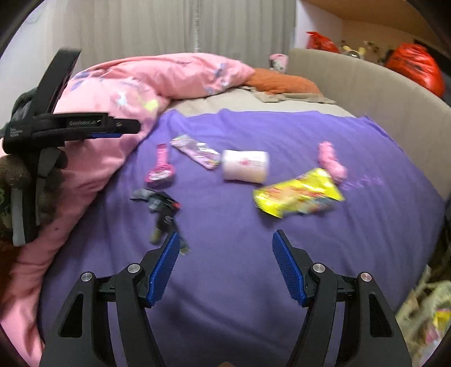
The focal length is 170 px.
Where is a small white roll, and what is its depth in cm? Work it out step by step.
Location: (243, 166)
Edges: (222, 165), (268, 167)
Span in pixels = sqrt((268 - 222)^2 + (167 - 165)^2) = 46 px
Physical span: about 7.1 cm
Distance = focal length * physical span / span in pixels = 170 * 7.1 / 46 = 26.2 cm
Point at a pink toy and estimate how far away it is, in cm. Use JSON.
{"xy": [327, 159], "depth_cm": 29.3}
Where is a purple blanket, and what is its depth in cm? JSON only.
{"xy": [226, 305], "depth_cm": 14.1}
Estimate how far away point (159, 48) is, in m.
1.30
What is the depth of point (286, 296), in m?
0.15
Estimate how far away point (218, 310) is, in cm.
13.6
